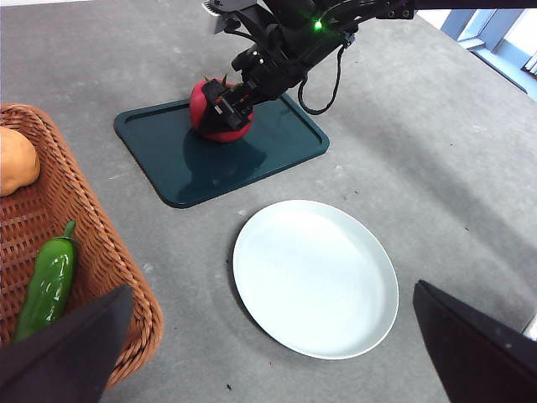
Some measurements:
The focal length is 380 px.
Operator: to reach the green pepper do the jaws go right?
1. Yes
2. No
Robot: 2
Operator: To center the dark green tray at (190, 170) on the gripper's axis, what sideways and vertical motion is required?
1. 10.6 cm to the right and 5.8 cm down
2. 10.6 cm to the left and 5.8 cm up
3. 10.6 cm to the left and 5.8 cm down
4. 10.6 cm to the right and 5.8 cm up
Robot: 3
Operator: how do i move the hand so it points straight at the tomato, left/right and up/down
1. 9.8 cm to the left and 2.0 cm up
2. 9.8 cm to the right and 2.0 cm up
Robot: 1
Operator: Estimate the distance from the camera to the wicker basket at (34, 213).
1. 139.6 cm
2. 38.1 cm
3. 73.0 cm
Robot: 2
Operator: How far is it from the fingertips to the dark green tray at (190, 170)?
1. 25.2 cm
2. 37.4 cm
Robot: 2
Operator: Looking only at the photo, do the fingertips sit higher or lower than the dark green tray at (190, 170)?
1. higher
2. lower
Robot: 2
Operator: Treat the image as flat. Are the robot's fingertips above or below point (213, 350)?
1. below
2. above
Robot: 2
